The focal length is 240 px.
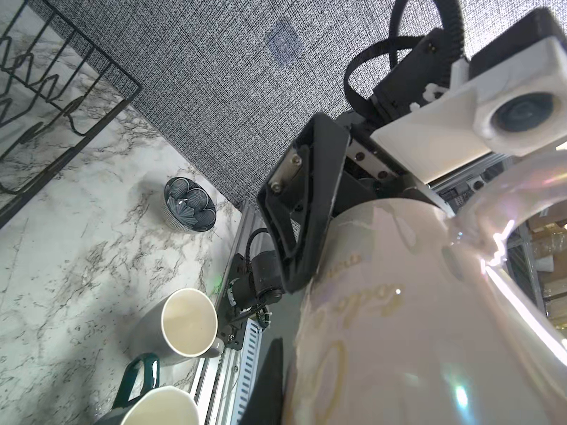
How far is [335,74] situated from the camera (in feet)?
1.821

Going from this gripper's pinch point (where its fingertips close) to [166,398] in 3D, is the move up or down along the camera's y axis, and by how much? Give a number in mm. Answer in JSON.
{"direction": "down", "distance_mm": 125}

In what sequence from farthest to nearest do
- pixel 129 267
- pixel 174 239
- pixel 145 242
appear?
pixel 174 239
pixel 145 242
pixel 129 267

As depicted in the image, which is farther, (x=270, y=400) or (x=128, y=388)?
(x=128, y=388)

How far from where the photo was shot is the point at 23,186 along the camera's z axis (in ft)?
1.030

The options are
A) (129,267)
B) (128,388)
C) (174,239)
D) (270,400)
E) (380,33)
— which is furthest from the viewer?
(380,33)

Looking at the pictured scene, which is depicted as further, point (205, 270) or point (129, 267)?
point (205, 270)

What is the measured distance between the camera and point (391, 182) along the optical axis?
0.506 feet

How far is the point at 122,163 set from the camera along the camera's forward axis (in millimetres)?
461

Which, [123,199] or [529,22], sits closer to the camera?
[529,22]

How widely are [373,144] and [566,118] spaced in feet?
0.265

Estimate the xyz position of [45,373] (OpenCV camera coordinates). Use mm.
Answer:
(-254, 161, 259)

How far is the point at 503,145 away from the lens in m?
0.113

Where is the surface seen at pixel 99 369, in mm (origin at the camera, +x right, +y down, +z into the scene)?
(-224, 180, 294)

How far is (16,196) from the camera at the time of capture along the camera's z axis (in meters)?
0.294

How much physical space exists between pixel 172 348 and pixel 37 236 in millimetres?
221

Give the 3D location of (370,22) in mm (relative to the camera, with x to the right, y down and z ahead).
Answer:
(183, -372, 499)

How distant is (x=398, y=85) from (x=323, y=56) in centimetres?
42.2

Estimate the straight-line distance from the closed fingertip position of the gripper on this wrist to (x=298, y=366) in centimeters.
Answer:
2.6

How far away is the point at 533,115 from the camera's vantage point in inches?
3.89

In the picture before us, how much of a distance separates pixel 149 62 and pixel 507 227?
0.703 metres

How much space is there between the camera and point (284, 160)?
0.135 meters

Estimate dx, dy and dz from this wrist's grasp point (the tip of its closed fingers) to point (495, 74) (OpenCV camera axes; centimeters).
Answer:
(8.8, -10.8, 0.7)

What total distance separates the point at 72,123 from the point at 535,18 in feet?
1.832

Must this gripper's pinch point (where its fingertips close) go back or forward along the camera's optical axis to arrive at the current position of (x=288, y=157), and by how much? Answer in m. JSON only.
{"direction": "forward", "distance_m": 0.040}

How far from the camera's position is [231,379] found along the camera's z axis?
0.422 meters

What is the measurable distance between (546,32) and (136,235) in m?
0.489
